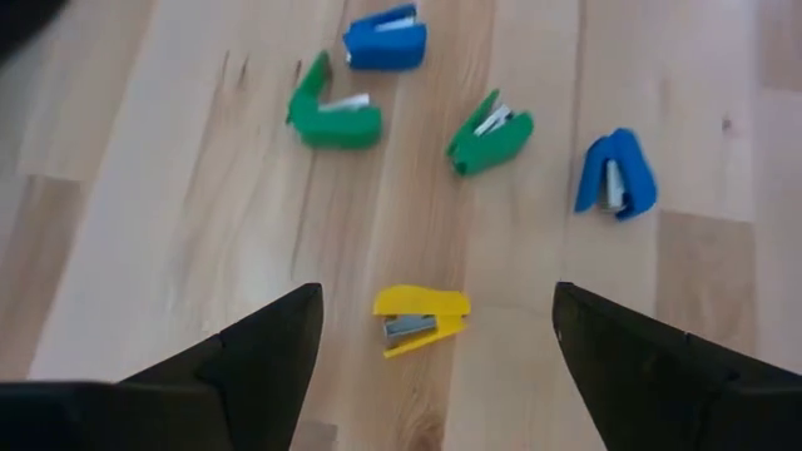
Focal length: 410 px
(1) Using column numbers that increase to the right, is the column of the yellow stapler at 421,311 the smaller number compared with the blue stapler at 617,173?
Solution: Yes.
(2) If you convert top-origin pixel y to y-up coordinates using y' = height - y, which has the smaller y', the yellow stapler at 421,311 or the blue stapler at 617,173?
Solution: The yellow stapler.
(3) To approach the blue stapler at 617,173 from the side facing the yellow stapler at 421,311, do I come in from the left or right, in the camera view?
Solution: Left.
